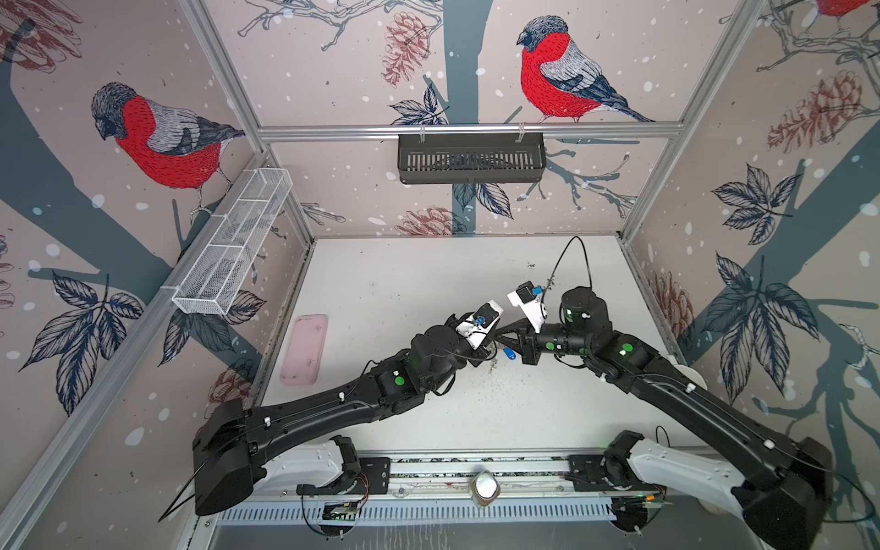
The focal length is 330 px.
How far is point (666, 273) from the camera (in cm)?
103.8
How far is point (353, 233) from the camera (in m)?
1.305
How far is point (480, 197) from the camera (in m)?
1.184
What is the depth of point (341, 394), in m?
0.494
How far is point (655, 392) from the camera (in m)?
0.494
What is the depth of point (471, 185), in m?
1.145
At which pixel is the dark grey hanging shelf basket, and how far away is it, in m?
(423, 159), 0.973 m
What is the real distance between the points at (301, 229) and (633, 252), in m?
1.241
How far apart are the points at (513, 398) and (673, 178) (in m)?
0.818
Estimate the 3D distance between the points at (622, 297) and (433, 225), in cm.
69.6
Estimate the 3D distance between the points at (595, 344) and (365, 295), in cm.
74.2
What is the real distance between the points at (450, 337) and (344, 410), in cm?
18.8
